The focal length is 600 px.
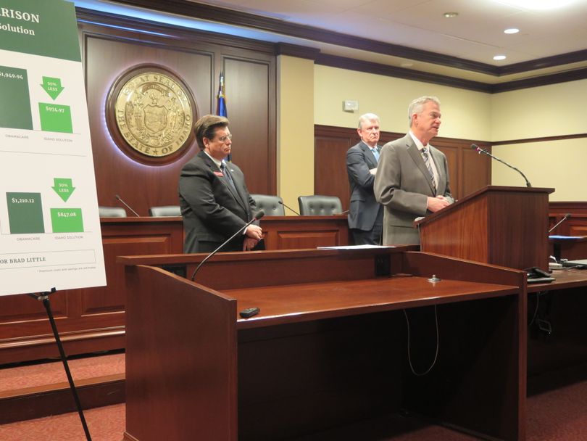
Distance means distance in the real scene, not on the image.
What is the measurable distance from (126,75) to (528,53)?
15.9 ft

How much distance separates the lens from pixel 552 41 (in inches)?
269

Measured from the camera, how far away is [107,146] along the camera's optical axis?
18.3 feet

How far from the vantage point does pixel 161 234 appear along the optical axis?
152 inches

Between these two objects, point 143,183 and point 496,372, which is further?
point 143,183

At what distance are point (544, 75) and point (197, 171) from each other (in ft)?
22.2

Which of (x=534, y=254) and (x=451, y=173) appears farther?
(x=451, y=173)

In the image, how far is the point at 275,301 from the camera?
1.79 meters

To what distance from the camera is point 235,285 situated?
2.09 meters

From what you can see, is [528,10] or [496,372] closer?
[496,372]

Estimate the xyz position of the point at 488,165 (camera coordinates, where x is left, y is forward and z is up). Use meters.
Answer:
(-2.97, 9.04, 0.83)

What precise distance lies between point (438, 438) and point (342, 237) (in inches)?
102

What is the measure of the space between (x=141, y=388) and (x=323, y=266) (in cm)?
80

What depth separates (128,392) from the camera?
2047 millimetres

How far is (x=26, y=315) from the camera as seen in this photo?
3.30 meters

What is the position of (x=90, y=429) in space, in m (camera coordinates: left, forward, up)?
(0.82, 2.41, -0.85)

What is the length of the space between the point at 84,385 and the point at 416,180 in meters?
1.80

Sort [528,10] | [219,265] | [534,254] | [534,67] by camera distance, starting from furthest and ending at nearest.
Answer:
1. [534,67]
2. [528,10]
3. [534,254]
4. [219,265]

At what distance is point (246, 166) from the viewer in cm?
641

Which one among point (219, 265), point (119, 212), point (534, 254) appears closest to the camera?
point (219, 265)

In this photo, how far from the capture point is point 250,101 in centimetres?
637

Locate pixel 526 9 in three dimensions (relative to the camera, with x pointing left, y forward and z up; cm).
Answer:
(-225, 574, 203)

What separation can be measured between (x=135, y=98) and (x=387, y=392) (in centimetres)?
409
